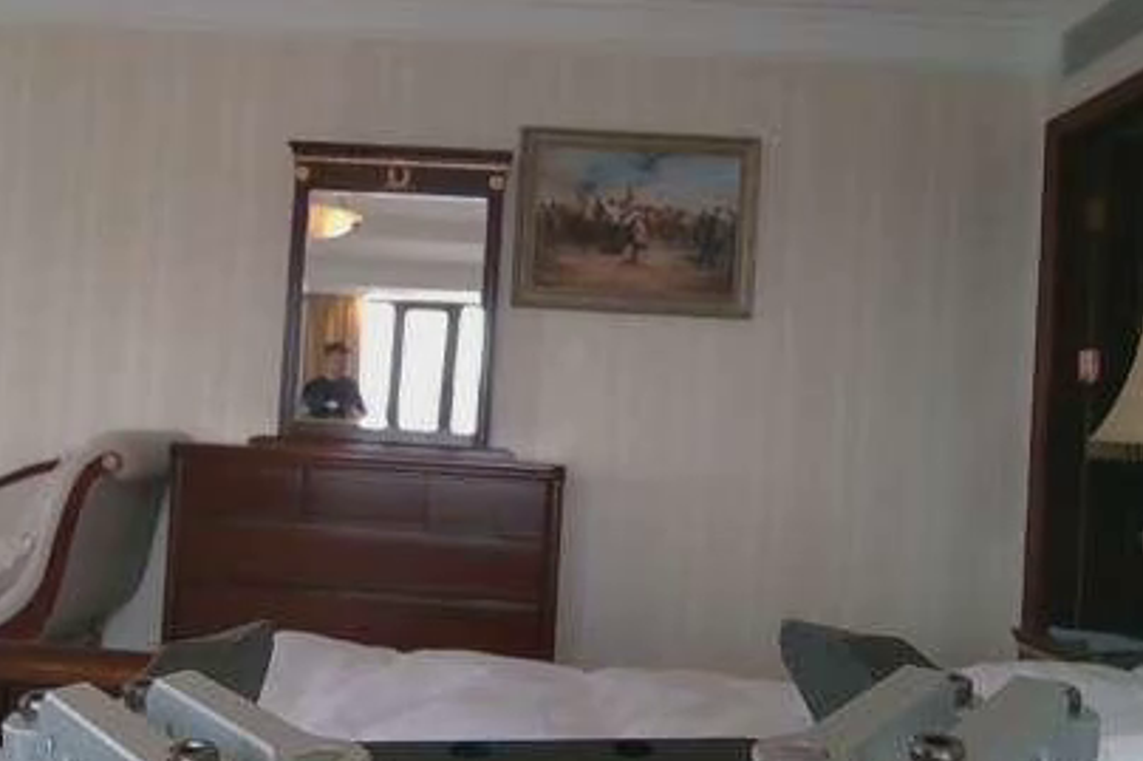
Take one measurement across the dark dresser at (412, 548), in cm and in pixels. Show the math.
True span ~ 111.5 cm
Opposite edges: (171, 535), (558, 556)
Span in pixels = sqrt((558 - 171)**2 + (556 - 535)**2) = 388 px
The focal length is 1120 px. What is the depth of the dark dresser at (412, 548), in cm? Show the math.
Depth = focal length * true span / span in pixels = 1120 * 111.5 / 388 = 321.9 cm
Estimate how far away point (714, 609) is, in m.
3.632
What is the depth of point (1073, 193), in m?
3.490
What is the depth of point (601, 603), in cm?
364.1
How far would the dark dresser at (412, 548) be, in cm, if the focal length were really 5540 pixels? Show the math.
Depth = focal length * true span / span in pixels = 5540 * 111.5 / 388 = 1592.0 cm
